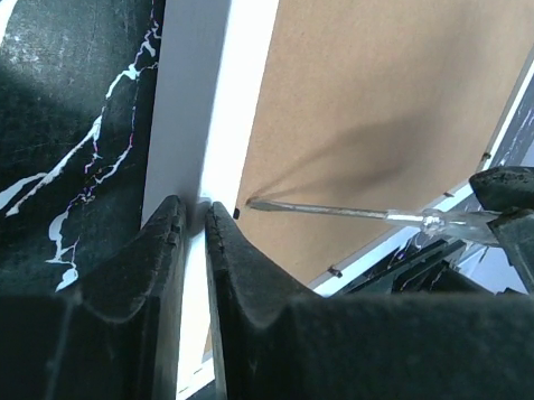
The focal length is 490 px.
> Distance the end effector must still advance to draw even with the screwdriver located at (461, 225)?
1.2 cm
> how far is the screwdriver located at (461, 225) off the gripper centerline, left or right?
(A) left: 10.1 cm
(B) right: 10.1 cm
B
